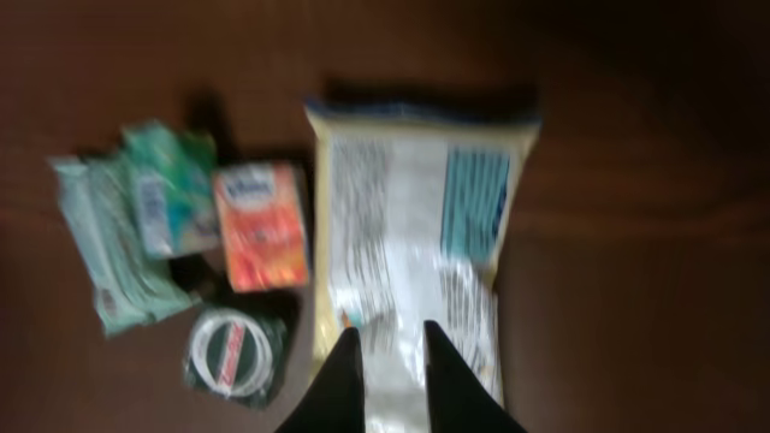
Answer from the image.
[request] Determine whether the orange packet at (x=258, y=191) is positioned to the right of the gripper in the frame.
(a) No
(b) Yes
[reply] (a)
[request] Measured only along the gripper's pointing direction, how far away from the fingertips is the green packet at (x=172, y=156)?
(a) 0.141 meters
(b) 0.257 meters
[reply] (a)
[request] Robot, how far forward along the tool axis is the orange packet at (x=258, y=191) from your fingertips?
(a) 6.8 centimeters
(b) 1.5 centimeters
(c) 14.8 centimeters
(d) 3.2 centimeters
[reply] (c)
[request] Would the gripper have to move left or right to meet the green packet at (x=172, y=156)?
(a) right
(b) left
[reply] (b)
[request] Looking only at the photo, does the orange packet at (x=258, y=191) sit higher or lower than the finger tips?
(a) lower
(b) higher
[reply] (b)
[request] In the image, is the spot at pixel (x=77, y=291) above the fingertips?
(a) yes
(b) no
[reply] (a)
